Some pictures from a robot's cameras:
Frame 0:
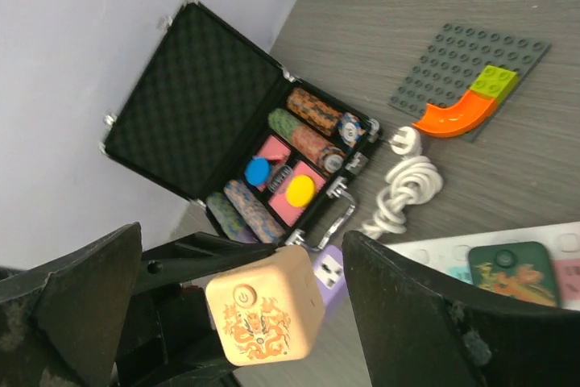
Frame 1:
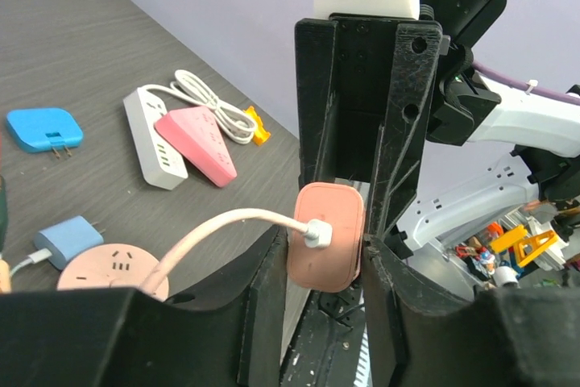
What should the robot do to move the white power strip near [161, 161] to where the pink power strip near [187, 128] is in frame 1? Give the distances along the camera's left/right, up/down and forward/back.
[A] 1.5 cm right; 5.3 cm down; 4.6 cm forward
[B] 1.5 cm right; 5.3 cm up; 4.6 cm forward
B

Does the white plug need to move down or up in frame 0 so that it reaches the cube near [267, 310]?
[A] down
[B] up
A

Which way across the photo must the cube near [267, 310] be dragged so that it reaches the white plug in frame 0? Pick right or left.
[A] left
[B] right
B

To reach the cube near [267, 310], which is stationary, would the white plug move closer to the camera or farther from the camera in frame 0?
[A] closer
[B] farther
A

